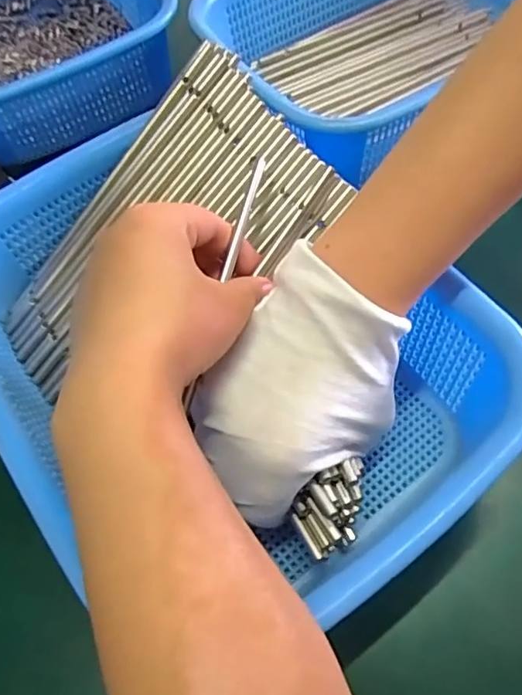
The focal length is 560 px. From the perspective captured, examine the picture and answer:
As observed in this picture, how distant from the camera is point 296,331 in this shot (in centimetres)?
23.8

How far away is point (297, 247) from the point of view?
0.24 m

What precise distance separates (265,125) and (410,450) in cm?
19.1

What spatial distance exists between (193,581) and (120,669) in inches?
1.28

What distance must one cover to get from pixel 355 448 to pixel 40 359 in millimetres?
185

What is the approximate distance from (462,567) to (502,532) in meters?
0.03

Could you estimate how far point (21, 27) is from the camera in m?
0.52

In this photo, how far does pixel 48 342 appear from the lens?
0.32m

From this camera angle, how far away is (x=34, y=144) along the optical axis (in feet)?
1.38

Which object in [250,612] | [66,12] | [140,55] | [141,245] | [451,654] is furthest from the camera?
[66,12]

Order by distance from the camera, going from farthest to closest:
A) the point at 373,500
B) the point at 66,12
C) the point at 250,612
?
1. the point at 66,12
2. the point at 373,500
3. the point at 250,612

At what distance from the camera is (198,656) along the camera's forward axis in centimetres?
14.8

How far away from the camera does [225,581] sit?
0.527 feet

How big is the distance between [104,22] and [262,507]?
0.48m

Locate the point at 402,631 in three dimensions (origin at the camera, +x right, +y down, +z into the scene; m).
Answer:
(0.066, 0.132, 0.253)

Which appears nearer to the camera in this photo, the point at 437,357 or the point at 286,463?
the point at 286,463

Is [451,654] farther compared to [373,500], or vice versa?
[373,500]

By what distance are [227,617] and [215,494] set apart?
3.7cm

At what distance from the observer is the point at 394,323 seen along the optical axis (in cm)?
23.0

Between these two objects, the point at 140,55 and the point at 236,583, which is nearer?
the point at 236,583

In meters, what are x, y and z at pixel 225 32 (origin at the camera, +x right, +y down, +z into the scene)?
(-0.027, -0.239, 0.428)

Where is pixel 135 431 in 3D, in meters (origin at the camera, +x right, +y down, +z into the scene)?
(-0.040, 0.027, 0.178)

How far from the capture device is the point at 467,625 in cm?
25.3
